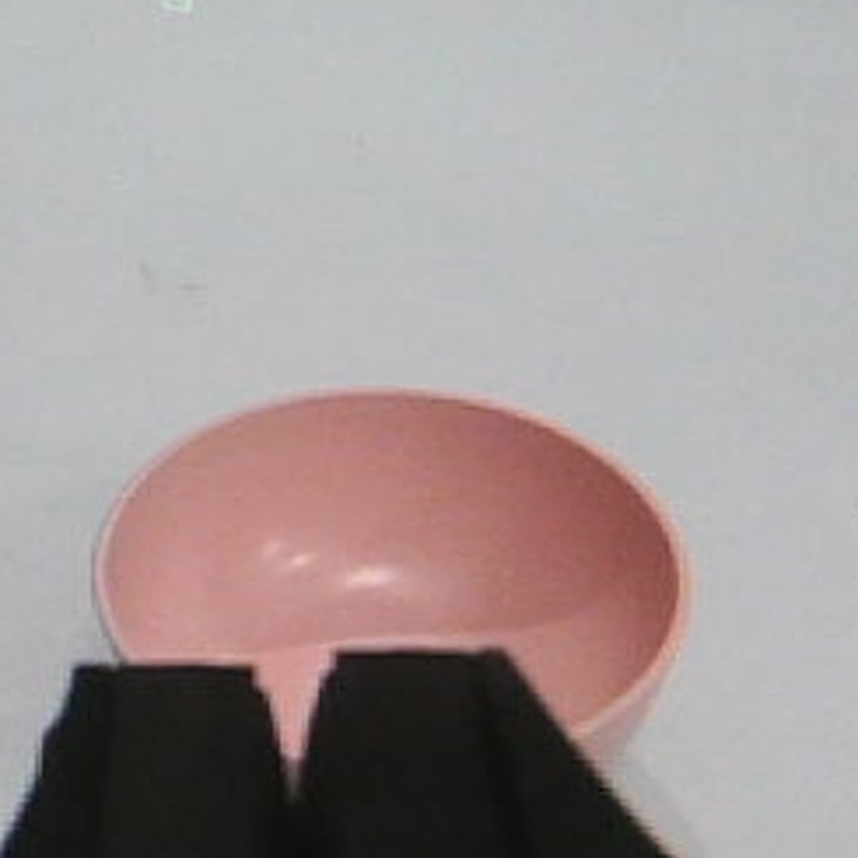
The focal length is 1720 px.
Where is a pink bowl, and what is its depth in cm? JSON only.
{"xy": [327, 523], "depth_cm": 45.3}
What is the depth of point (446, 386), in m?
0.554
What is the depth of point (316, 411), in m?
0.450
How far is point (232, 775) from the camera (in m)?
0.097
